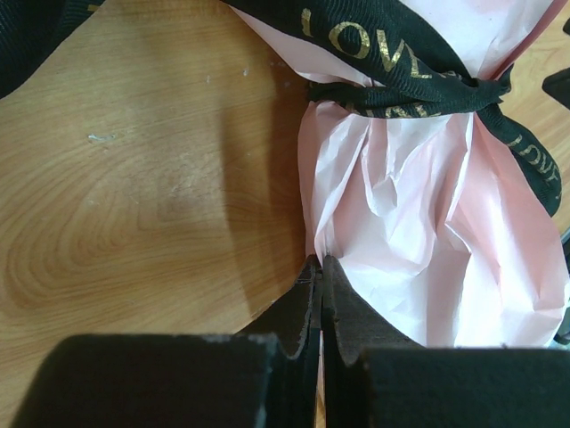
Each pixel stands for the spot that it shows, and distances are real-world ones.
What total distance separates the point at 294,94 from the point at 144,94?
0.185 feet

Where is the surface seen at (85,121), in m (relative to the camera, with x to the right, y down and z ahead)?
(-0.056, -0.026, 0.114)

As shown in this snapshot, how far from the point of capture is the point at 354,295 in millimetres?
100

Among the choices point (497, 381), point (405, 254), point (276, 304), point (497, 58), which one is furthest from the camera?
point (405, 254)

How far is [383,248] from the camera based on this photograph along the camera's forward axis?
0.137 m

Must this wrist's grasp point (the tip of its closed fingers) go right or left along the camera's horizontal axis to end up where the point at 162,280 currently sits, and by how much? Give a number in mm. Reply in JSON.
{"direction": "left", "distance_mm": 56}

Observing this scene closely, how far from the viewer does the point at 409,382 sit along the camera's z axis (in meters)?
0.030

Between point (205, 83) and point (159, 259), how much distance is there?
6.0 centimetres

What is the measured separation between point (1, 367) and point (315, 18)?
0.124m

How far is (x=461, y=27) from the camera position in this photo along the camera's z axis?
0.105 m

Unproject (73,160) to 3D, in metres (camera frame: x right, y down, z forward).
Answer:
(-0.059, -0.015, 0.114)

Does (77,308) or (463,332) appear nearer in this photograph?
(77,308)

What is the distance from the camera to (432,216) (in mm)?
140

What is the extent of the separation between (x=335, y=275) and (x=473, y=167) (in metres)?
0.070

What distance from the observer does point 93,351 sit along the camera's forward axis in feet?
0.113

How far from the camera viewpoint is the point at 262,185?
5.95 inches

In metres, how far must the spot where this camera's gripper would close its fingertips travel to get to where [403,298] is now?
0.036

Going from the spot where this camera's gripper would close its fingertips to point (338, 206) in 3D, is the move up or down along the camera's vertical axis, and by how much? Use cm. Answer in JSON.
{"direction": "up", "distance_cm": 2.1}

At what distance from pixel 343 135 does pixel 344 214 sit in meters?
0.027

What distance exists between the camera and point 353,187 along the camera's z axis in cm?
12.7

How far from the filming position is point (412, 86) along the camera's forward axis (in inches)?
3.82

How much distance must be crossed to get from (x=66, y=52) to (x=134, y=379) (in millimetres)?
105

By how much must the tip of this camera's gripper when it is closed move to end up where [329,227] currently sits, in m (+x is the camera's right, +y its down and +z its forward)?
(0.002, -0.014, -0.015)

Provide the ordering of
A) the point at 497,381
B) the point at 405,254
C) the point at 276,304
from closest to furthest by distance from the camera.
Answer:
the point at 497,381
the point at 276,304
the point at 405,254

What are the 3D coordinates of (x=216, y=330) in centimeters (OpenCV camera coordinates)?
(-2.6, 4.5, 15.1)

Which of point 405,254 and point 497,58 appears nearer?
point 497,58

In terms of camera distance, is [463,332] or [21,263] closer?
[21,263]
